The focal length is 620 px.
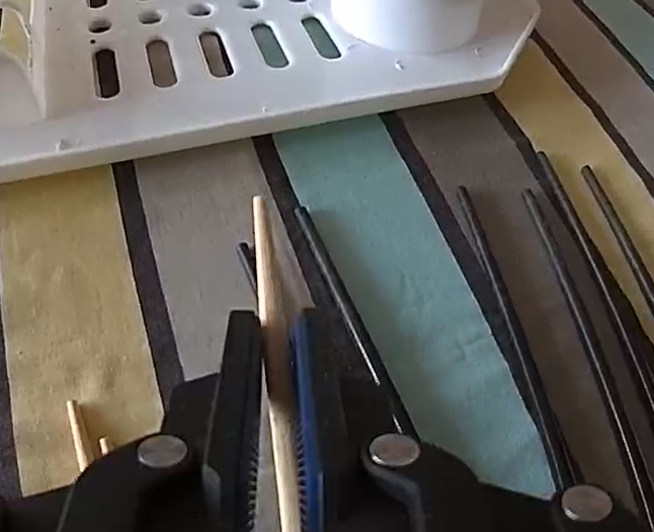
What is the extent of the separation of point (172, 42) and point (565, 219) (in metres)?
0.170

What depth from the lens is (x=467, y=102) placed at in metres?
0.248

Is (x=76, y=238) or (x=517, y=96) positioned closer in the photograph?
(x=76, y=238)

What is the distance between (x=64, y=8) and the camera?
0.242 m

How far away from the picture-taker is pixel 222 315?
0.184 m

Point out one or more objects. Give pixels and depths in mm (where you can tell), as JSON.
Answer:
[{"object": "wooden chopstick", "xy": [273, 271]}, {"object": "white drying rack", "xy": [121, 141], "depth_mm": 194}]

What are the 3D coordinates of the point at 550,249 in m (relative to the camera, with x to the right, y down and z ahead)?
(0.079, -0.004, 0.212)

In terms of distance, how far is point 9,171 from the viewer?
0.187 m

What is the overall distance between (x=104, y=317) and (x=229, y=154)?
0.075 m

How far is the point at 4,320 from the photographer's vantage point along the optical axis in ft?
0.562

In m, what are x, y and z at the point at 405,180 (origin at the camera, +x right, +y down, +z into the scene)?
(0.028, -0.030, 0.220)

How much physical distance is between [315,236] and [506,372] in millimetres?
74

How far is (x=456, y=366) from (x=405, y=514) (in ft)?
0.370

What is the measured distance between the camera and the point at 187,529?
0.231 ft

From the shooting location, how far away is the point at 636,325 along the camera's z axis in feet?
0.657

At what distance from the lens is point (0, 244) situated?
184 millimetres

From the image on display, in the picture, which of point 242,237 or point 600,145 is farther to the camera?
point 600,145

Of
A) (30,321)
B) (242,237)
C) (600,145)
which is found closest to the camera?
(30,321)
